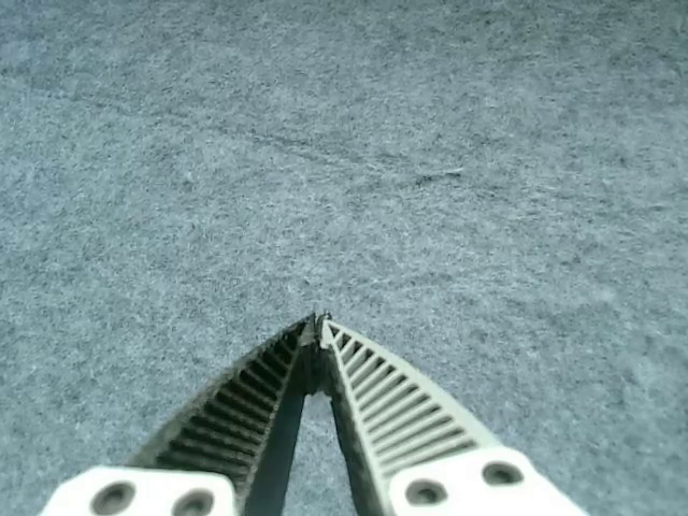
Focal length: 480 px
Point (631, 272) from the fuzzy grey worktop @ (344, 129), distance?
about 139 mm

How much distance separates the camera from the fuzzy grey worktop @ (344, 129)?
about 237 mm

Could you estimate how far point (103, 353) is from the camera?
about 204 mm

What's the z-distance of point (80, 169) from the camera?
about 248 mm

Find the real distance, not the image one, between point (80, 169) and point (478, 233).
about 199 mm

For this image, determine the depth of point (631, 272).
about 190 mm

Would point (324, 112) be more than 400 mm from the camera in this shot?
nope

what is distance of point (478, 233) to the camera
about 205 mm

